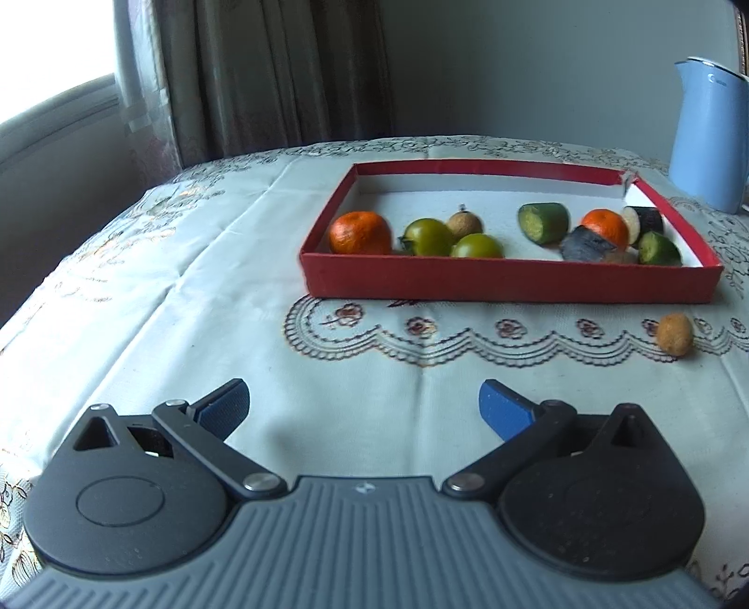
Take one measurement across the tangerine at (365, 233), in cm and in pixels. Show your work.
Real size ≈ 4.3 cm
Endpoints: (328, 233), (391, 233)
Size in pixels = 391 - 328 = 63 px
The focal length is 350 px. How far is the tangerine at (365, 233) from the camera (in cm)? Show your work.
Distance = focal length · real size / size in pixels = 350 · 4.3 / 63 = 23.9 cm
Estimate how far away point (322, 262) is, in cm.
20.8
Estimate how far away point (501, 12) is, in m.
0.772
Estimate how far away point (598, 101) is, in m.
0.778
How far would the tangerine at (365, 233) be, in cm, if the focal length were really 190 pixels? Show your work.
Distance = focal length · real size / size in pixels = 190 · 4.3 / 63 = 13.0 cm
